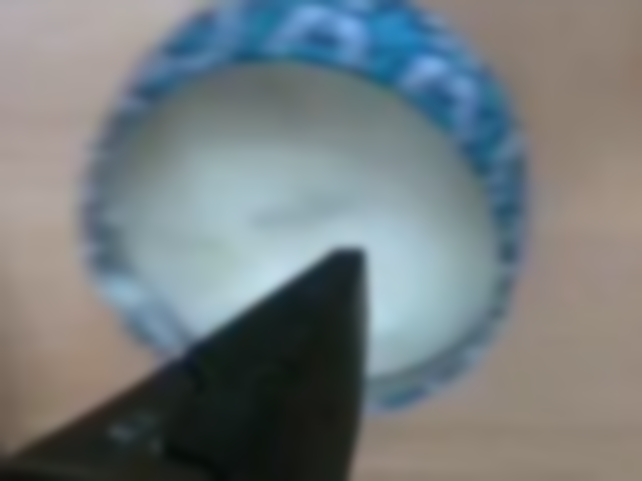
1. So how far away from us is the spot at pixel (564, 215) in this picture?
14.9 cm
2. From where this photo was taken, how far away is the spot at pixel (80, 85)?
15.4 cm
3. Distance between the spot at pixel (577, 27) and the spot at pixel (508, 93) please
1.6 cm
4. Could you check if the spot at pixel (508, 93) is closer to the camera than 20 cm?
yep
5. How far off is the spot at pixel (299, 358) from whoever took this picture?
7.9 cm
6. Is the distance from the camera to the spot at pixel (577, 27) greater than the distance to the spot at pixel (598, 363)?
nope
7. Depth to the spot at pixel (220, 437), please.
6.6 cm
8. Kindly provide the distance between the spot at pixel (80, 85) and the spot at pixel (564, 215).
8.8 cm
